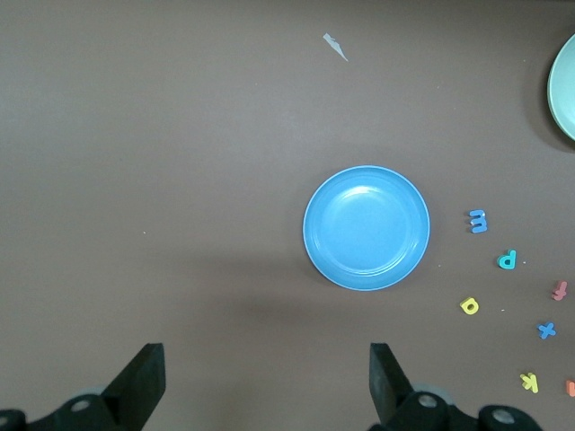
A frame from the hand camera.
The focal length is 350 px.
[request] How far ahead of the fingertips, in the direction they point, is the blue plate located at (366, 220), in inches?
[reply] 15.7
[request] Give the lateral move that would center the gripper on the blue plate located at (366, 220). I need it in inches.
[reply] right: 5.2
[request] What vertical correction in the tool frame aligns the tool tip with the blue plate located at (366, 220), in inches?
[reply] up: 1.0
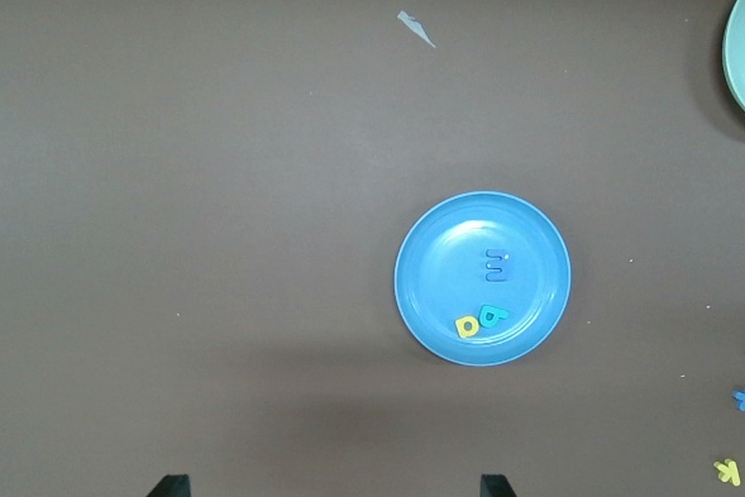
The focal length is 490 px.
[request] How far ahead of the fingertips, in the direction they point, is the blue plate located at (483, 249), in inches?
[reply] 16.0
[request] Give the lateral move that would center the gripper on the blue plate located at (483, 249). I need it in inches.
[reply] right: 5.6
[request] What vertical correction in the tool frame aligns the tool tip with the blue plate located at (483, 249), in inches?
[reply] up: 3.3
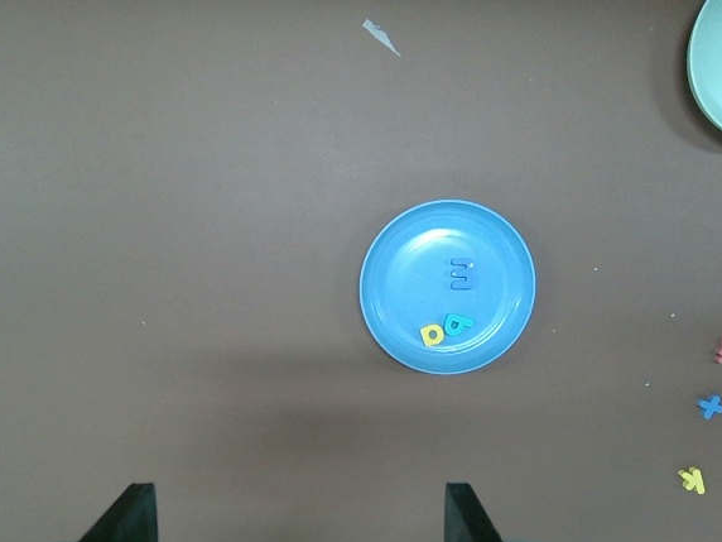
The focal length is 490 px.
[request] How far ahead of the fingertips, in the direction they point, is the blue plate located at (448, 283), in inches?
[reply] 16.1
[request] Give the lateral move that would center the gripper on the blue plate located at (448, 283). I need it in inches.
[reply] right: 5.6
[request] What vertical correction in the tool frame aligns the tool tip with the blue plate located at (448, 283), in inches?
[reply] up: 2.2
